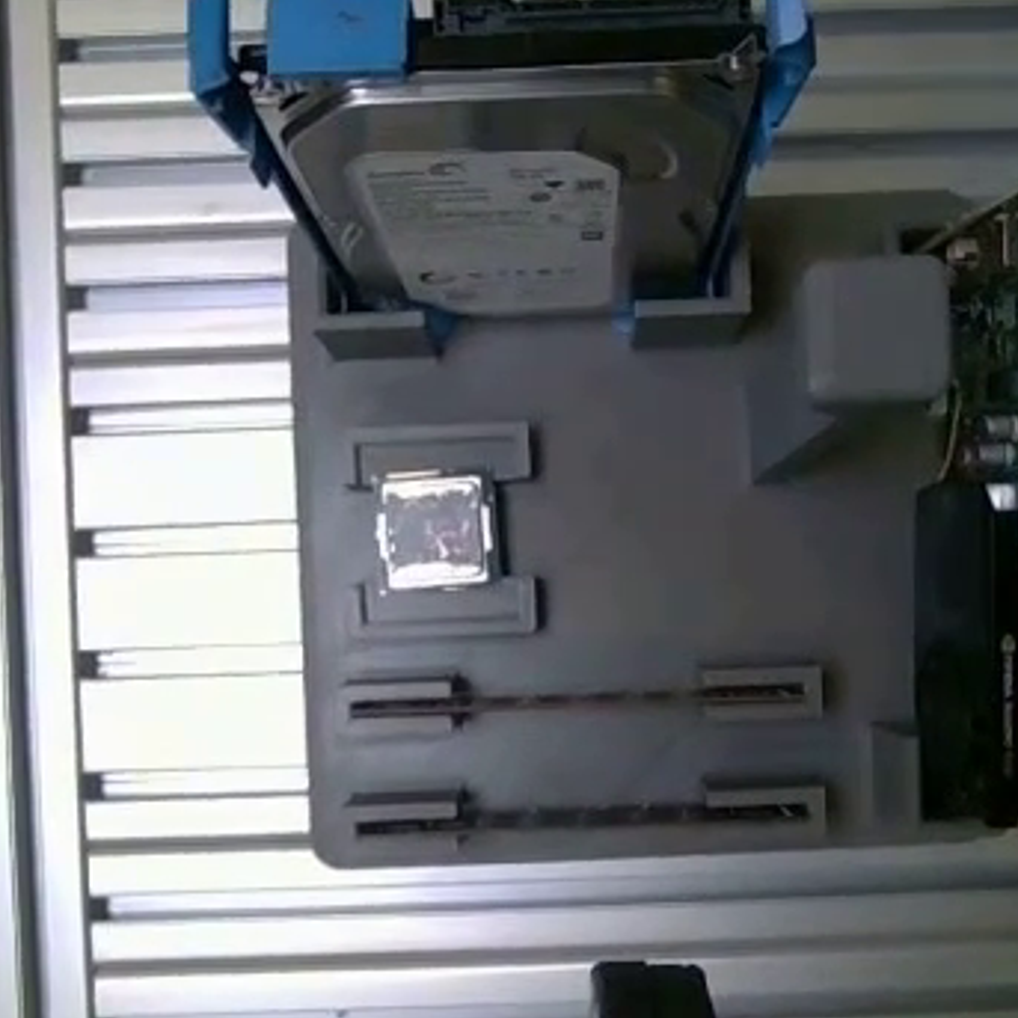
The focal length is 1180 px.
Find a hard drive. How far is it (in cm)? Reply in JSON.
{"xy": [500, 152], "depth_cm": 24.7}
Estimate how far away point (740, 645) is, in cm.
36.7
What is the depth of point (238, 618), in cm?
37.6
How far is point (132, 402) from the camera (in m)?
0.375
